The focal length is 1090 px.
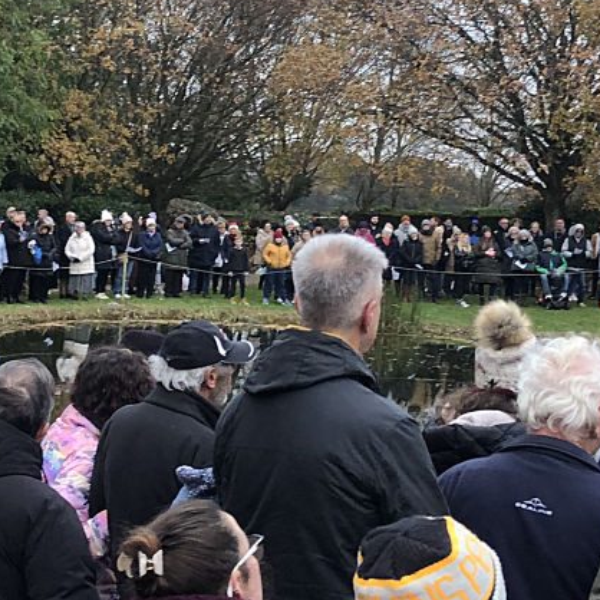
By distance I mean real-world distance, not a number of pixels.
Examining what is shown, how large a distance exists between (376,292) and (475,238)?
23.8 meters

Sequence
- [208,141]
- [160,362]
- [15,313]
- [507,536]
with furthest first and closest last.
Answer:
1. [208,141]
2. [15,313]
3. [160,362]
4. [507,536]

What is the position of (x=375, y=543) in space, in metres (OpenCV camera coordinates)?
(0.15, 0.49, 2.17)

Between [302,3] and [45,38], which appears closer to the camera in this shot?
[45,38]

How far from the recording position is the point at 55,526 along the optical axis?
3016 mm

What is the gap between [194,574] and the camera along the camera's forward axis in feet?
8.14

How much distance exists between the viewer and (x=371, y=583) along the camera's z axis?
6.87 feet

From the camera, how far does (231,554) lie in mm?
2531

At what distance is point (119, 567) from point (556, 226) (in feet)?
82.4

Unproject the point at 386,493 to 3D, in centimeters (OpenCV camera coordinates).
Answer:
(23, 51, 290)

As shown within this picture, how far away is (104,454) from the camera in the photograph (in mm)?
3987

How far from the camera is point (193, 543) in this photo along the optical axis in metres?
2.51

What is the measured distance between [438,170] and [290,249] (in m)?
9.45

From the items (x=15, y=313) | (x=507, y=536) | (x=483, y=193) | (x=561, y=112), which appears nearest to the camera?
(x=507, y=536)

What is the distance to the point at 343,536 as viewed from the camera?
2.95 metres

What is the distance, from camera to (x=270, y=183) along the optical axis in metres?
38.2

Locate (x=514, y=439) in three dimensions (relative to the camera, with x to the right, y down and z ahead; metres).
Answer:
(0.62, 0.41, 3.17)

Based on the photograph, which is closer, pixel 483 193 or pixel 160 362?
pixel 160 362

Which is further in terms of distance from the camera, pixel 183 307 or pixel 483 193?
pixel 483 193

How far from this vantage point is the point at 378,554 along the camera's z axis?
2146mm

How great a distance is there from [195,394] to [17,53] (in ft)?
86.3

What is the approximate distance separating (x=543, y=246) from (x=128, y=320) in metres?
10.5

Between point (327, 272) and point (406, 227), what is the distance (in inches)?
901
